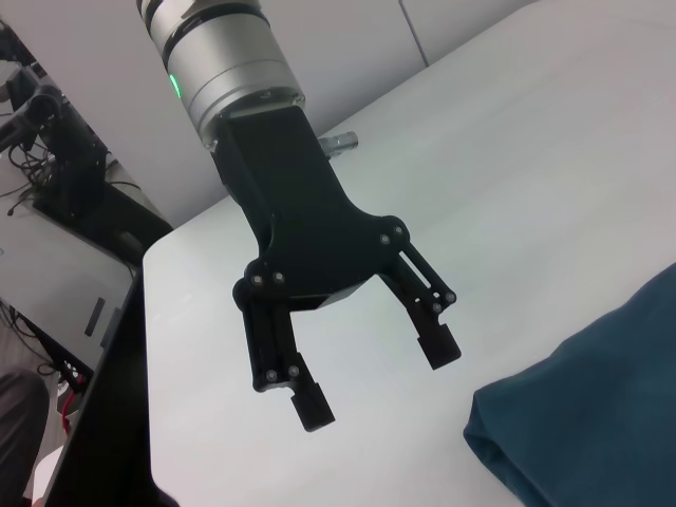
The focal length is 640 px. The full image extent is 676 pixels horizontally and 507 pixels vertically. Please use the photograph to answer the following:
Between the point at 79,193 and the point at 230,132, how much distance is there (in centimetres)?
156.1

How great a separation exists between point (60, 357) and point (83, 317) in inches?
7.65

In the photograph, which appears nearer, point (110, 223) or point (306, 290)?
point (306, 290)

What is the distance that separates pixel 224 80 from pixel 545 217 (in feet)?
1.008

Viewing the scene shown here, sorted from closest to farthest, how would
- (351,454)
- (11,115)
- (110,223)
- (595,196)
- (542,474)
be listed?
(542,474) → (351,454) → (595,196) → (11,115) → (110,223)

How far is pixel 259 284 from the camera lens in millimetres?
244

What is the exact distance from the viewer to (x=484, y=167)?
23.09 inches

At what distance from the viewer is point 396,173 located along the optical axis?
65.7cm

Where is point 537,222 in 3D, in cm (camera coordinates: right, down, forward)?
(14.8, -2.7, 49.5)

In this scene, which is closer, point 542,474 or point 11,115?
point 542,474

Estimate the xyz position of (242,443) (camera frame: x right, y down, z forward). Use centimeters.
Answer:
(-7.5, 13.7, 47.3)

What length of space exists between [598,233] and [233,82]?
0.972 feet

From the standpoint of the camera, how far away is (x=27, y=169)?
61.37 inches

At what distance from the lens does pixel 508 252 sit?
0.484 metres

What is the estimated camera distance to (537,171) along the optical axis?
54.2cm

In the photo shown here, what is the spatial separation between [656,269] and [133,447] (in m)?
0.533

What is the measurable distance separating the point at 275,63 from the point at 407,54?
22.99 inches

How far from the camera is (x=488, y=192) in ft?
1.816

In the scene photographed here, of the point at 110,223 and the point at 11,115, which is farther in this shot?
the point at 110,223

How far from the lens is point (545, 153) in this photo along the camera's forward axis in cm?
55.6

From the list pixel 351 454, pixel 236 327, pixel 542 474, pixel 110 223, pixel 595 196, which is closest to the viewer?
pixel 542 474

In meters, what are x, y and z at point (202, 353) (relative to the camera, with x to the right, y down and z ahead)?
(-0.130, 0.088, 0.586)

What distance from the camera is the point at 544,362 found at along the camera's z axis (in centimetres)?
32.4
